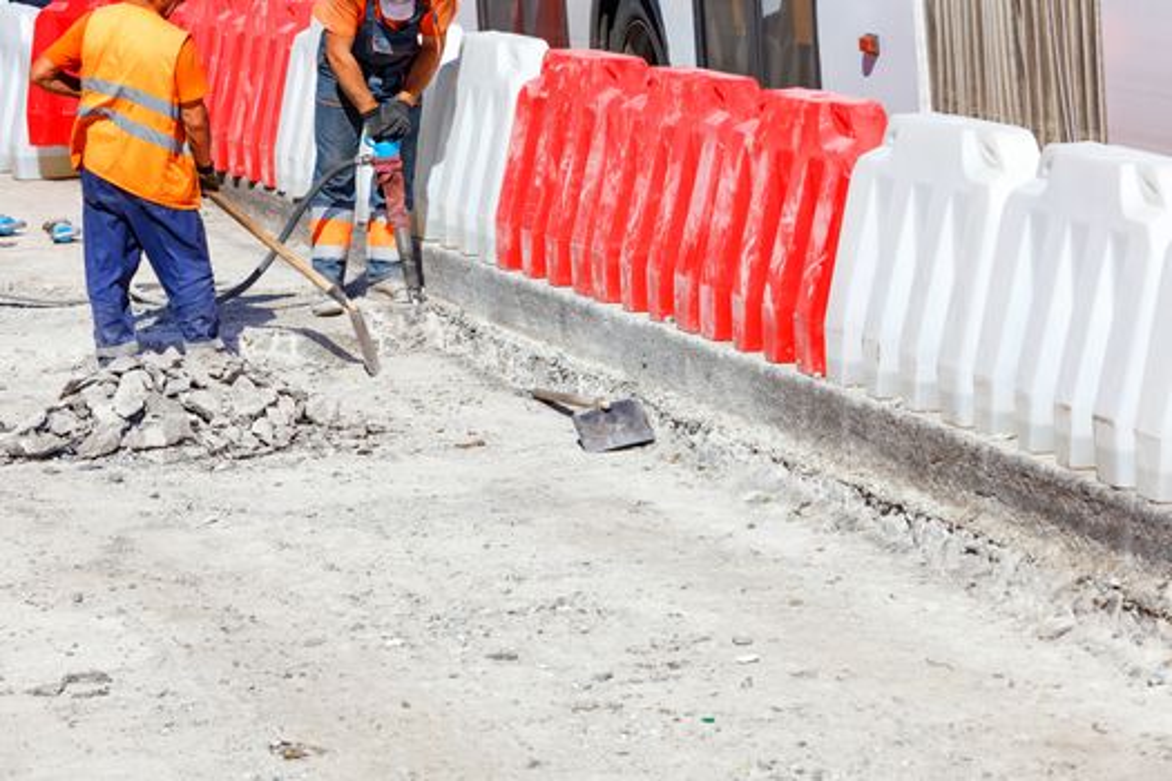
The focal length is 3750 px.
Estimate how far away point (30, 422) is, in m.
13.421
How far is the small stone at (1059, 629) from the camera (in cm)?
992.3
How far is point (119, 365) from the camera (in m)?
13.678
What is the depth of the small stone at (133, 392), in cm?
1358.2
